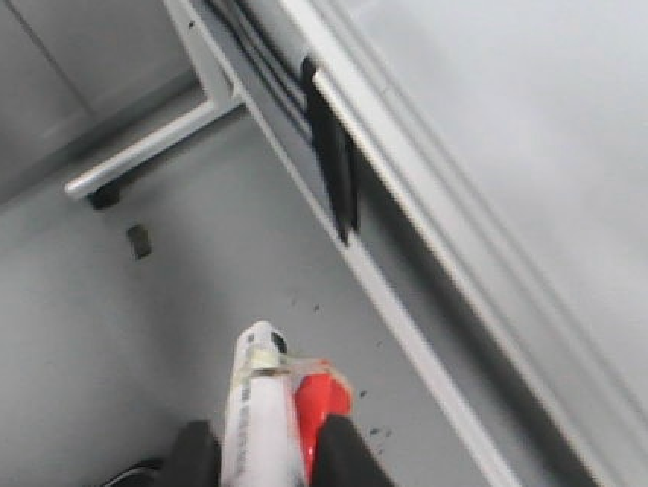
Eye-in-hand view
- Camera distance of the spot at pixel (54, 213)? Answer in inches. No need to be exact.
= 50
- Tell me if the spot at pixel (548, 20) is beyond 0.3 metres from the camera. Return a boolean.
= False
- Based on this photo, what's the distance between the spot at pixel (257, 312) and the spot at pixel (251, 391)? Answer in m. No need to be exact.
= 1.03
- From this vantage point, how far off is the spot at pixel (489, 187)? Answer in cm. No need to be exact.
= 27
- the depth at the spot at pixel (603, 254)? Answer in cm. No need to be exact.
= 22
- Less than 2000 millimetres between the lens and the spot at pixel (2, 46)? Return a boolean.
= True
